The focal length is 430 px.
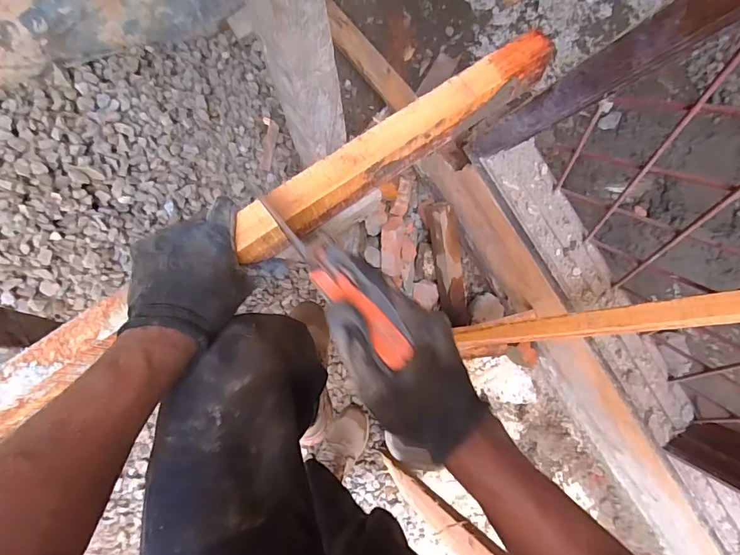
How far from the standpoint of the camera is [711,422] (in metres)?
0.861

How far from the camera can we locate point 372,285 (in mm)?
313

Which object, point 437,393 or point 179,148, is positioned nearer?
point 437,393

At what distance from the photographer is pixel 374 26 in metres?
1.178

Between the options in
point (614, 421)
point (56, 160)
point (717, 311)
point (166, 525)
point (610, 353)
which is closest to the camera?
point (166, 525)

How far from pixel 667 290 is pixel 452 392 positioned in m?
1.334

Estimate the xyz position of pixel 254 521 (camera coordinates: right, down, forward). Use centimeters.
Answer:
(-9.7, 20.6, 36.6)

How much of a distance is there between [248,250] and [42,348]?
0.668 ft

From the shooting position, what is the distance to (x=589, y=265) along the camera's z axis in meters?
0.866

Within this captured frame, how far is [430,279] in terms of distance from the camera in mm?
1203

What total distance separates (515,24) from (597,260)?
2.511 ft

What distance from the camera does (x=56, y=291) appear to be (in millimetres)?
870

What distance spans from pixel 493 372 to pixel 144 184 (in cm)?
105.9

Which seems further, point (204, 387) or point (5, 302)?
point (5, 302)

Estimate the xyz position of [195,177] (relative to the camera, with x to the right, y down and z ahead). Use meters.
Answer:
(-0.403, -0.232, 1.002)

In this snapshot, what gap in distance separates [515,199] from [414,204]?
39.7 cm

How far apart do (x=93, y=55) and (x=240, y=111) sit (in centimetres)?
30.4

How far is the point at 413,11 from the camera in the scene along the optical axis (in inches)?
47.06

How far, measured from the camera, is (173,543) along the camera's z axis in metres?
0.350

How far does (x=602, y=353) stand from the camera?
2.961 feet

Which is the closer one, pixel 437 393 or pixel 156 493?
pixel 437 393

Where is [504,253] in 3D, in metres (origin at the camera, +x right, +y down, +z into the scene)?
(0.325, -0.057, 1.050)

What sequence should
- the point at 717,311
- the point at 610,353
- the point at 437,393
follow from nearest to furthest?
the point at 437,393 < the point at 717,311 < the point at 610,353
